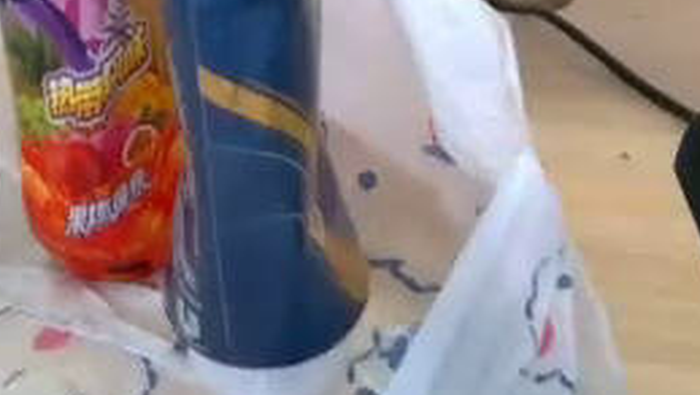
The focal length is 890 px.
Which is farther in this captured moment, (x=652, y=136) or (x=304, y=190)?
(x=652, y=136)

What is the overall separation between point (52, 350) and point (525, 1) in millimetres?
298

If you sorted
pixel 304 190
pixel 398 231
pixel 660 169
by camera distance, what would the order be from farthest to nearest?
pixel 660 169 > pixel 398 231 > pixel 304 190

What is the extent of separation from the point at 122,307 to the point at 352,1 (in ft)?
0.404

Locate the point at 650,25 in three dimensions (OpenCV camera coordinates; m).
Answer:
(0.143, -0.082, 0.435)

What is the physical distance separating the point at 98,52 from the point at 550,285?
13.8 cm

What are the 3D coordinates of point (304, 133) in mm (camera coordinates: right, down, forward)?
(-9, -13, 182)

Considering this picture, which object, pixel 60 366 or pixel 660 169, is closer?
pixel 60 366

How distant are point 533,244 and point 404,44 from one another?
0.262ft

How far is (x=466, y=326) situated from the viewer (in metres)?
0.235

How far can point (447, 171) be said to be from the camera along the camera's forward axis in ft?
0.969

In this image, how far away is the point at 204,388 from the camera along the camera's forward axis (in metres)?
0.255

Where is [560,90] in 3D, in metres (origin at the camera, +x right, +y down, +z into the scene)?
(0.091, -0.046, 0.392)

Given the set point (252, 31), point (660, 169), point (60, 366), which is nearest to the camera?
point (252, 31)

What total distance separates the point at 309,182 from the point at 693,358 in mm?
140

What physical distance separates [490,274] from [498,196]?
2.2cm

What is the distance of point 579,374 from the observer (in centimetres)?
23.3

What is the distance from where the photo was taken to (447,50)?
0.282m

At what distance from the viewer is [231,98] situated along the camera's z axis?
16.8 centimetres

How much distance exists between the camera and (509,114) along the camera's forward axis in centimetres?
26.8

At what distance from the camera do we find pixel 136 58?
0.825ft

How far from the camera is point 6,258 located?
0.973ft

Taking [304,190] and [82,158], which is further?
[82,158]
